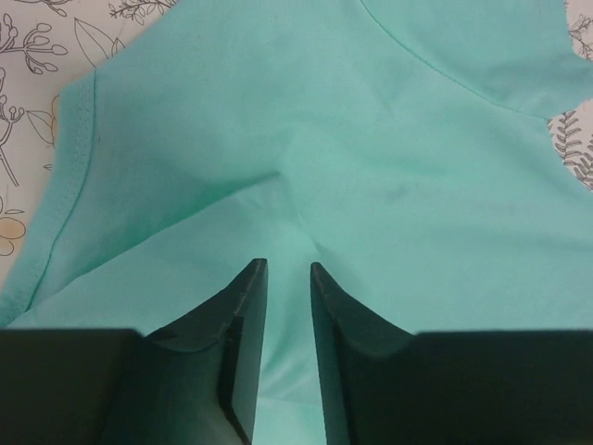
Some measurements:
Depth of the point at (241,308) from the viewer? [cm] Roughly 9.3 cm.
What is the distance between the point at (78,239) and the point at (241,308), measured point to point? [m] I get 0.130 m.
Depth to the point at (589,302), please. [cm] 30.2 cm, roughly.
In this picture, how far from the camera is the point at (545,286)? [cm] Close to 28.3 cm.
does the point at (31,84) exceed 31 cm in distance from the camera Nope
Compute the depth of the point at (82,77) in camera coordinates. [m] It's about 0.163 m away.
